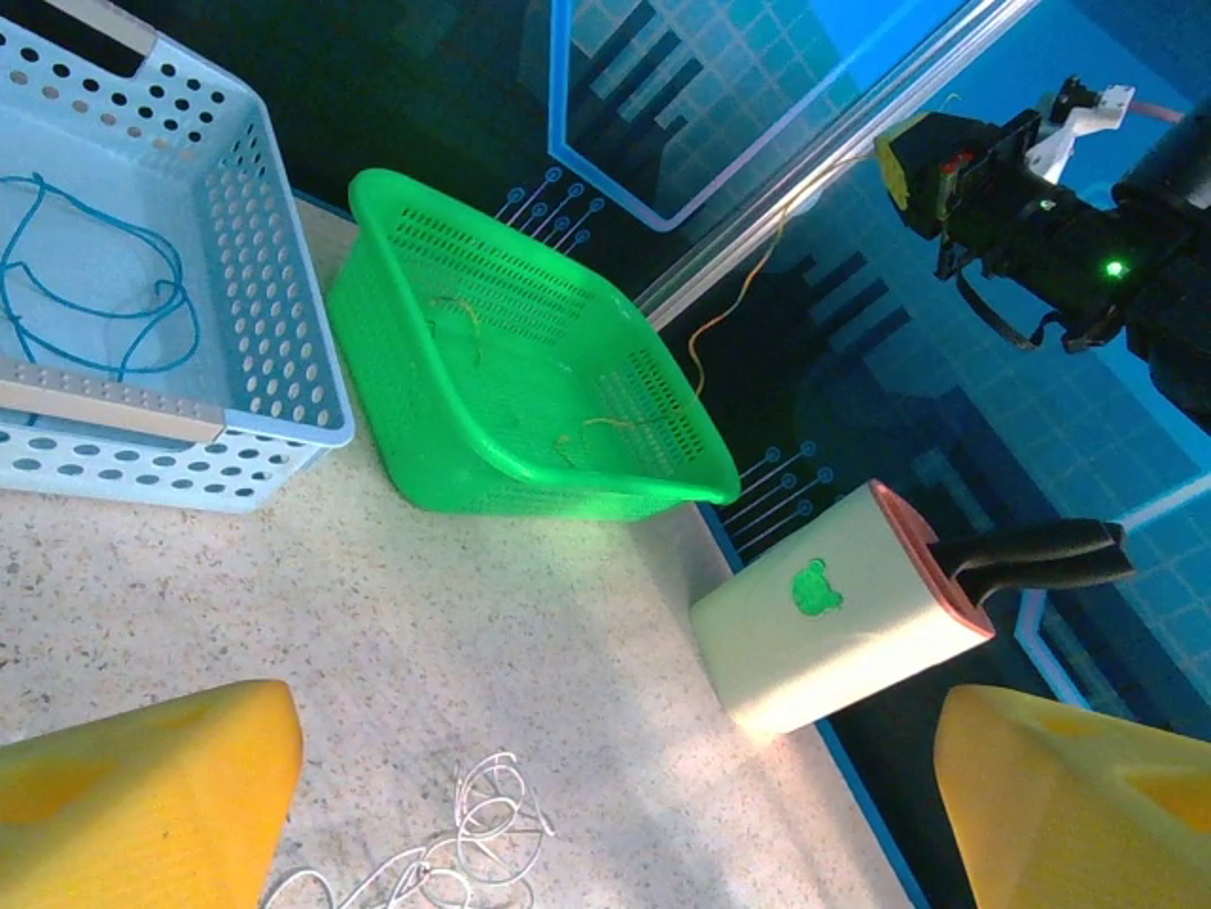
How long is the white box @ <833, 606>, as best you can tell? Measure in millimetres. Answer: Approx. 206 millimetres
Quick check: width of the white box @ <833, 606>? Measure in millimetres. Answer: Approx. 139 millimetres
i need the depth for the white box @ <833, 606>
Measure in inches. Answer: Approx. 22.7 inches
